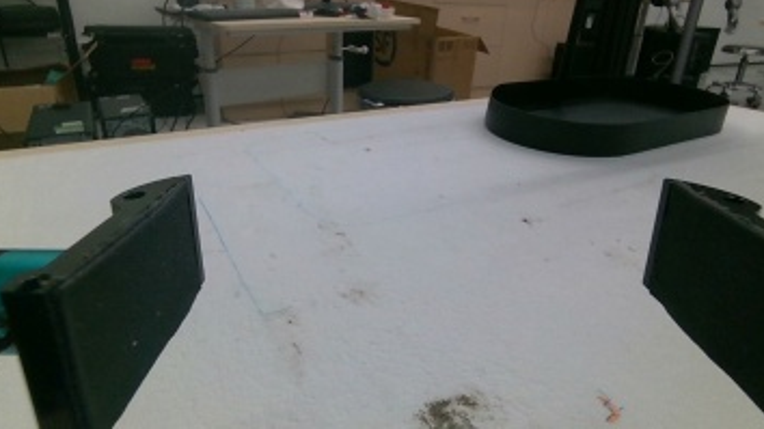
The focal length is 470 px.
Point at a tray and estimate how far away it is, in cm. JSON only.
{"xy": [564, 130], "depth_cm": 40.5}
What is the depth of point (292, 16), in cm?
155.6
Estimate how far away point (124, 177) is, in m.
0.338
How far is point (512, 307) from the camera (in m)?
0.216
